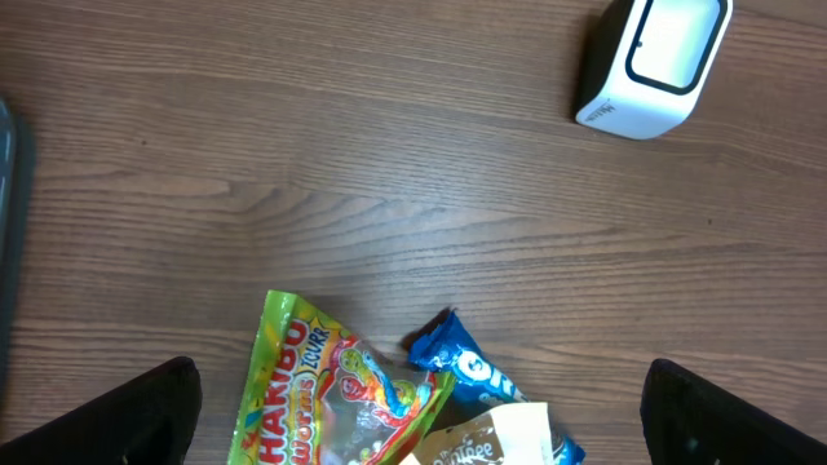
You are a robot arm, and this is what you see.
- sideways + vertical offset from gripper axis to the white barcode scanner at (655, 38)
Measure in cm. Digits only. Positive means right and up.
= 20.1, 6.7
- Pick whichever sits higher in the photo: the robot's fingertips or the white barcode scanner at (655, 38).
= the white barcode scanner at (655, 38)
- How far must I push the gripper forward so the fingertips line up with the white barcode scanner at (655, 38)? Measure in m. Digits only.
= 0.315
